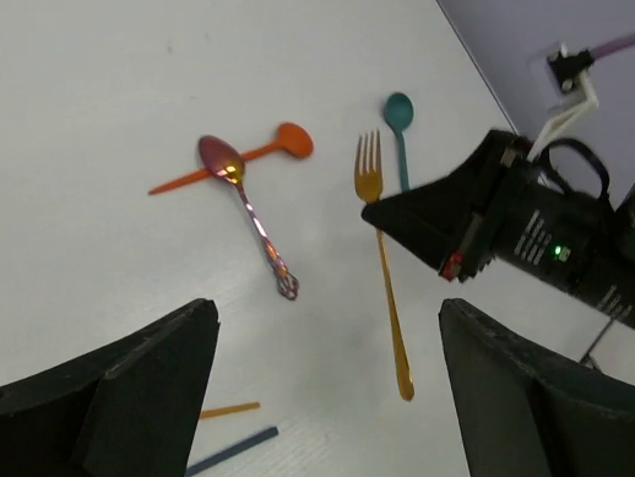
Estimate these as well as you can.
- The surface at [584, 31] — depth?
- 0.644 meters, roughly.
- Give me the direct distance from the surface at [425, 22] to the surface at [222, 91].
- That's roughly 0.370 meters.
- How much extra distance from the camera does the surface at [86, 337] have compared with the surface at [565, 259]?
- The surface at [86, 337] sits 0.054 meters further back.
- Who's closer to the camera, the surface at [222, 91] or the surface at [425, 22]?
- The surface at [222, 91] is closest.
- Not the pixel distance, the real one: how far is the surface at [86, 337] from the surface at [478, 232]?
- Around 0.266 meters.
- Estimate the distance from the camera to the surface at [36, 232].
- Roughly 0.335 meters.
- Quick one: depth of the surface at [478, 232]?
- 0.290 meters from the camera.
